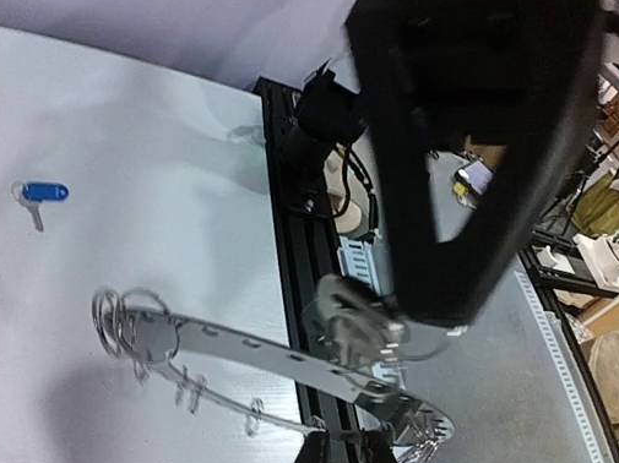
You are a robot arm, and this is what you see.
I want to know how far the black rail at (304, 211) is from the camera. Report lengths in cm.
52.1 centimeters, roughly.
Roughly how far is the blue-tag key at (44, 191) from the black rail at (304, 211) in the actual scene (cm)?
Close to 30.3 centimeters.
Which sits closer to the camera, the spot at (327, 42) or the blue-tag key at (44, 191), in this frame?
It's the blue-tag key at (44, 191).
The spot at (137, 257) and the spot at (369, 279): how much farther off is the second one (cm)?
by 12.6 centimeters
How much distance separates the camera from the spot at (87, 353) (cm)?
Looks like 30.0 centimeters.
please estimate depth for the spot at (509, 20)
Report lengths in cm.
8.0 centimeters or so.
